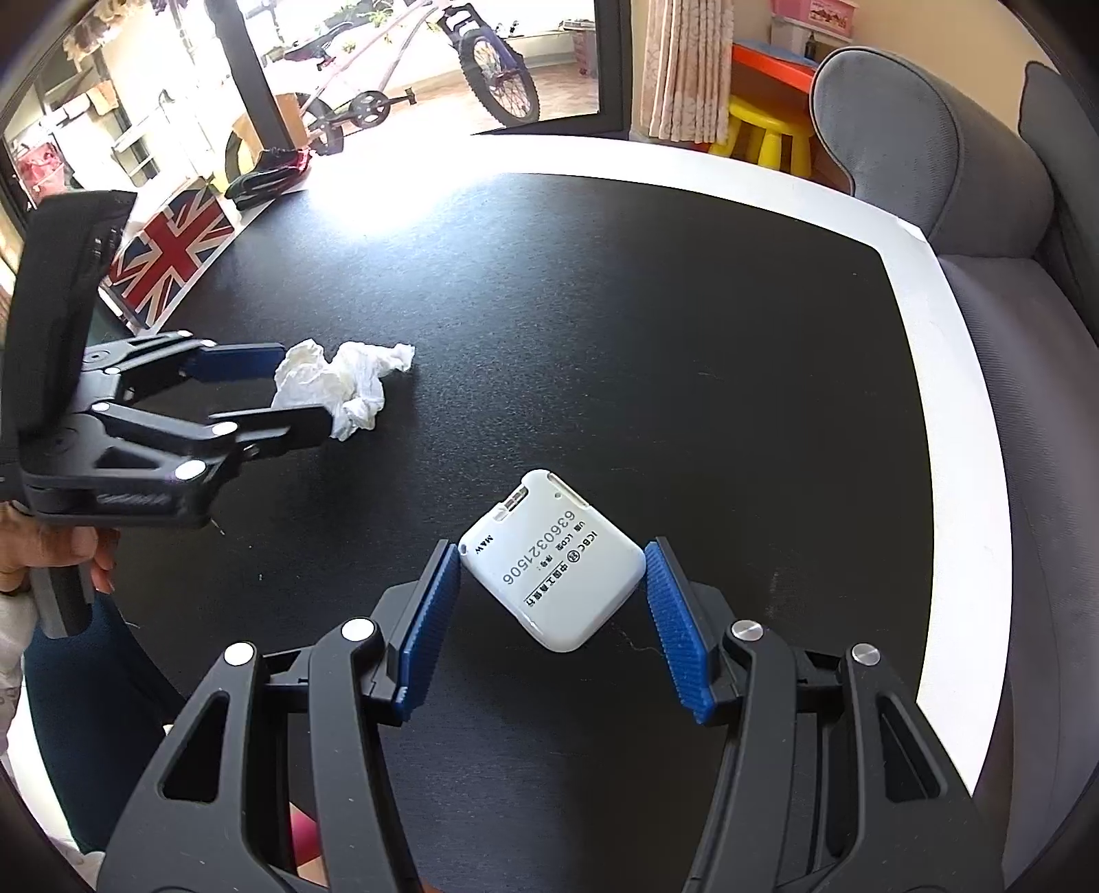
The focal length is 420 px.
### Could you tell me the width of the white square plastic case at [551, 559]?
4.7 centimetres

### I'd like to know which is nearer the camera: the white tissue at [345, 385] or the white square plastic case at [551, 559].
the white square plastic case

